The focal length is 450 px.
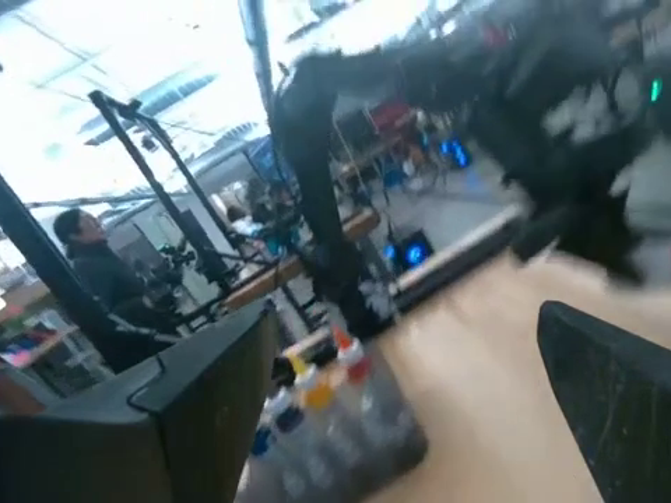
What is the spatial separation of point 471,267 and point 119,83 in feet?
14.51

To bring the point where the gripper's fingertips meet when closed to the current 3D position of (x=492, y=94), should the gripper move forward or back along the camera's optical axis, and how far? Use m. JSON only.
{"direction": "forward", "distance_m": 0.266}

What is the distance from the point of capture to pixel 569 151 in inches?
14.16

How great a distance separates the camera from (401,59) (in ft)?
1.39

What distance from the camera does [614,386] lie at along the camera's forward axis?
78 millimetres

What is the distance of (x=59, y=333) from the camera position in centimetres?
380.9

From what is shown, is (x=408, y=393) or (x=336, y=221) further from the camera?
(x=336, y=221)

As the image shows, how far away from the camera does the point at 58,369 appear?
3743 mm

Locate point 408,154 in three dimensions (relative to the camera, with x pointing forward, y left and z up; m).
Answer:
(4.671, -0.773, 1.015)

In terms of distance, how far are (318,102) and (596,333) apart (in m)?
0.51

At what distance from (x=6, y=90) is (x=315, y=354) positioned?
4.11 metres

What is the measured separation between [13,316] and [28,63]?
78.43 inches

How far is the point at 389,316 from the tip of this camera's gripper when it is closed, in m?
0.68

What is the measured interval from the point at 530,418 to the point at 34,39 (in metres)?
4.41

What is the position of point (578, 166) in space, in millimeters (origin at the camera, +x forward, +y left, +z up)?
(358, -201, 70)

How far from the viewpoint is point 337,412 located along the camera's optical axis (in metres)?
0.50

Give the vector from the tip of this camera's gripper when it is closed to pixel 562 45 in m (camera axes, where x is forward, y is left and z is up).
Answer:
(0.207, -0.147, 0.169)

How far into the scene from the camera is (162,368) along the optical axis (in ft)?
0.24

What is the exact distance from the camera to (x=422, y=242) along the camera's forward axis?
2.81 metres

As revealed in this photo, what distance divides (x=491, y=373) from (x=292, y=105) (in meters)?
0.40

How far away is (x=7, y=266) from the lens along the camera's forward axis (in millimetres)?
3730

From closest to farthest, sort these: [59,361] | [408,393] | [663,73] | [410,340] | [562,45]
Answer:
1. [562,45]
2. [408,393]
3. [410,340]
4. [663,73]
5. [59,361]

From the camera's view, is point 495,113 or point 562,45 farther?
point 495,113

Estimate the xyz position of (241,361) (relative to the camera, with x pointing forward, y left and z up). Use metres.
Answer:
(0.084, 0.017, -0.020)

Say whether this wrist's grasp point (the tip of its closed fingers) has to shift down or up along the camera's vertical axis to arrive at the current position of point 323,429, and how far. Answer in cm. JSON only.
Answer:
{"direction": "down", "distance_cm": 17.4}

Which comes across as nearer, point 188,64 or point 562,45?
point 562,45

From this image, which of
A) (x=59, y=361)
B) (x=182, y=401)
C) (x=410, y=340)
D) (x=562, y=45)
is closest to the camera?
(x=182, y=401)
